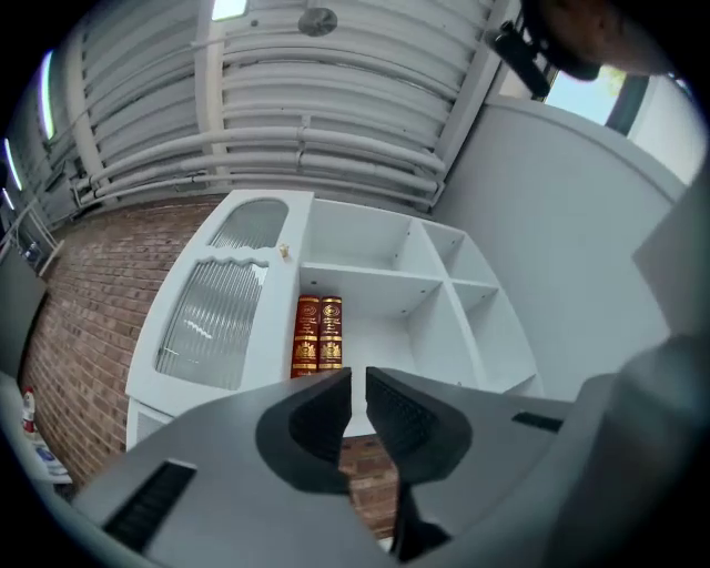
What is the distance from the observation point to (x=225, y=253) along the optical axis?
1.033ft

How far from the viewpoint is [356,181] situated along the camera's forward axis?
109.8 centimetres

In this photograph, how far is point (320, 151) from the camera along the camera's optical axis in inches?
45.56

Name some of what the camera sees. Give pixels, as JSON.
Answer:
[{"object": "door", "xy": [211, 316]}]

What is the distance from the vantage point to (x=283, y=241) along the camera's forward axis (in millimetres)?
364

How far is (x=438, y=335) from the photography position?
0.439 m

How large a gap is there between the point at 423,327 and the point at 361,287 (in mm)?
253

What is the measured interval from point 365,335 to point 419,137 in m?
1.595

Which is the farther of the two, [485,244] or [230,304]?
[485,244]

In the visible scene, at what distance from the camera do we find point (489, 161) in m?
0.779

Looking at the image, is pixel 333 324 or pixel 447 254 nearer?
pixel 333 324

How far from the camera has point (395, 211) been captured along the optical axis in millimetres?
1312

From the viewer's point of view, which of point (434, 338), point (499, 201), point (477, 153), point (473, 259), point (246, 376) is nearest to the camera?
point (246, 376)

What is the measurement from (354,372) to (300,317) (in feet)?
0.828

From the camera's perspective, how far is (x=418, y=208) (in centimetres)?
142.0

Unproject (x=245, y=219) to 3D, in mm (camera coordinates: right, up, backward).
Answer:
(-314, 188, -408)

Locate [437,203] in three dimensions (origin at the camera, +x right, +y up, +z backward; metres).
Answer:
(0.735, 0.742, -1.345)

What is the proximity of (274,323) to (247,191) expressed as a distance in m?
0.500
